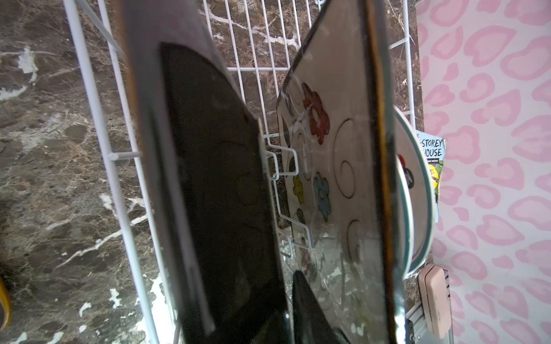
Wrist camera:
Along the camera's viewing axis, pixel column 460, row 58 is 46.6 centimetres out.
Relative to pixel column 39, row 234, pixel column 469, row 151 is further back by 31.1 centimetres.
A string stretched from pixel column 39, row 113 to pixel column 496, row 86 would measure 77.1 centimetres.
